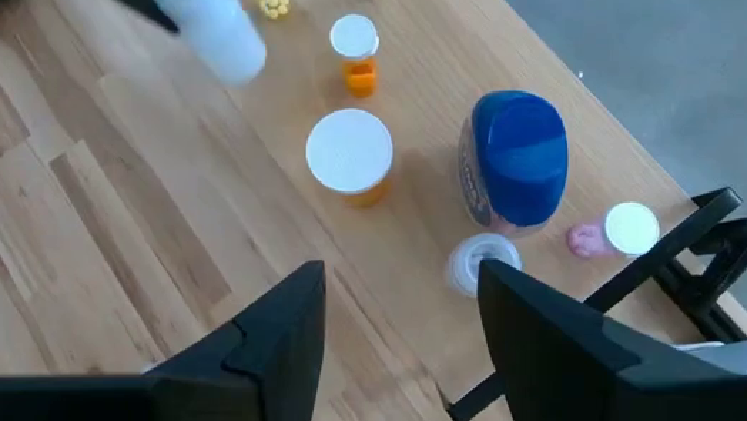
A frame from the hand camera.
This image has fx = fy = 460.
If sunlight bounced off a mirror at the blue bottle at (513, 150) and landed on the broad white lid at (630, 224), which way in the frame would the reflected light travel, left or right? Right.
Which way should I push the white cap at (348, 146) to get it closer to the blue bottle at (513, 150): right or left, from the camera's view? Right.
Shove the broad white lid away from the white cap at (348, 146): does it go right or left in this picture? Right.
Would the broad white lid have a smaller row number than the white cap at (348, 146) in an image array where row 0 is the top? No.
